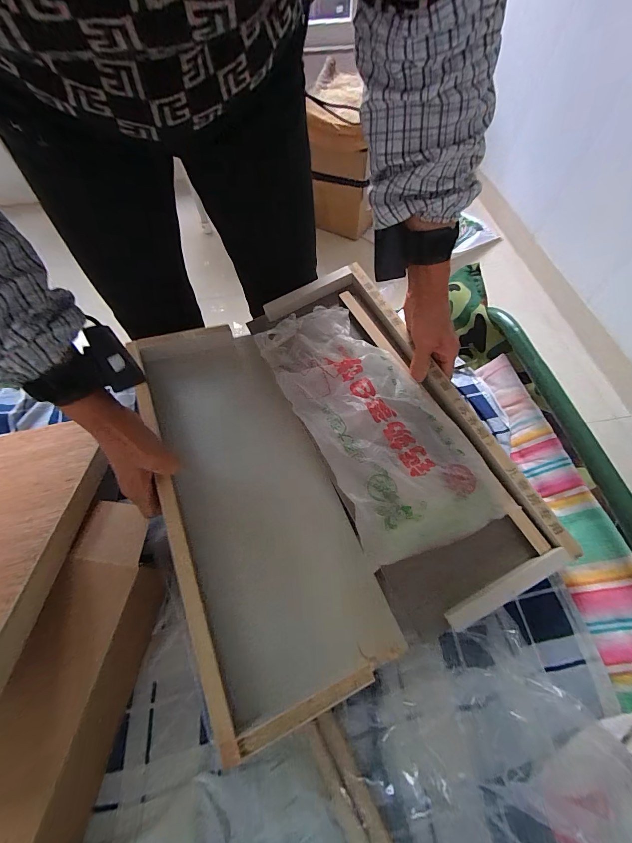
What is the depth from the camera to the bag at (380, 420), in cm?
44.0
